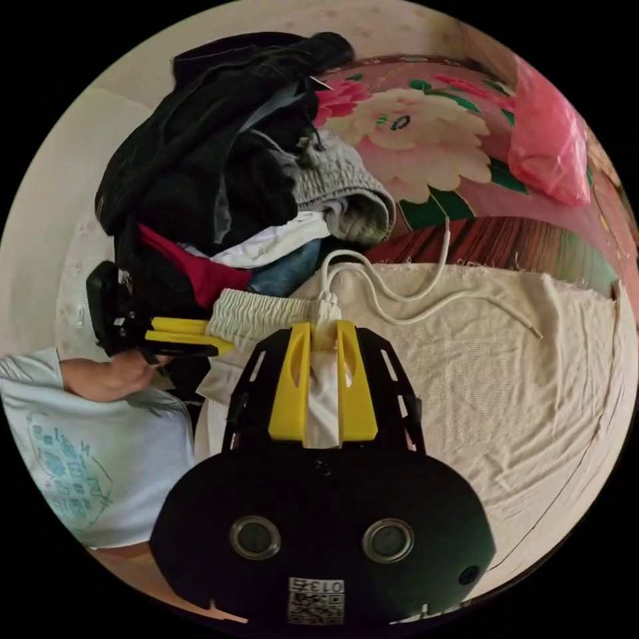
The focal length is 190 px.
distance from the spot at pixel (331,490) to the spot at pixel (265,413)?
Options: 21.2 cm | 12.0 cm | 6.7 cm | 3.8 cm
3.8 cm
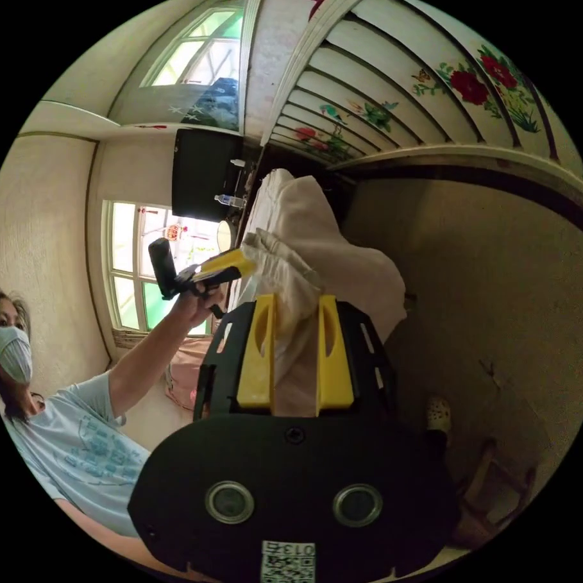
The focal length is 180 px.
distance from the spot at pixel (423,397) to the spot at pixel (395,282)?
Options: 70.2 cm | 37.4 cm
70.2 cm
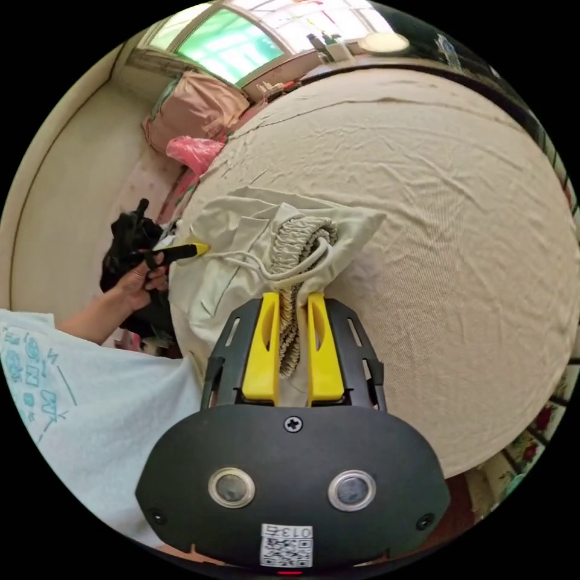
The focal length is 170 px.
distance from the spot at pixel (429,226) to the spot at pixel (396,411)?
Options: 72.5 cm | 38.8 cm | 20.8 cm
20.8 cm
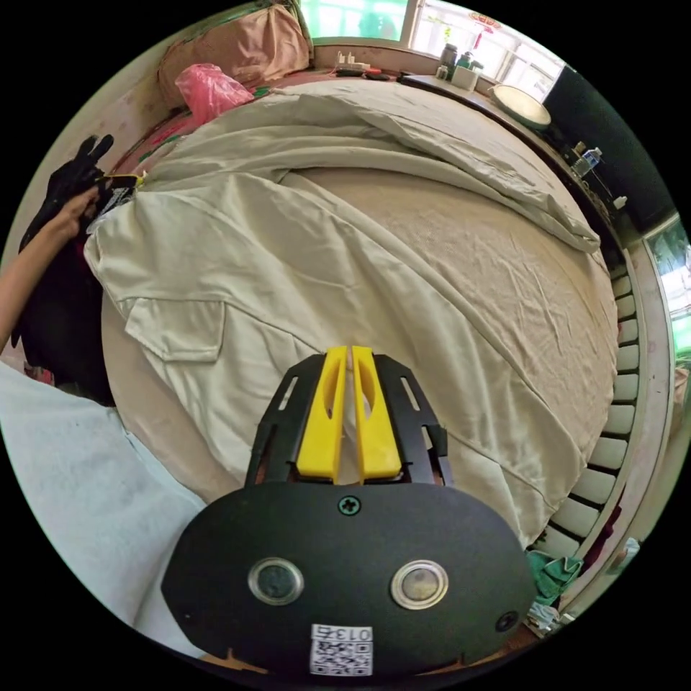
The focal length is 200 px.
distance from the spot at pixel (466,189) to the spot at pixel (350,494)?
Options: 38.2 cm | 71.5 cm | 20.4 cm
38.2 cm
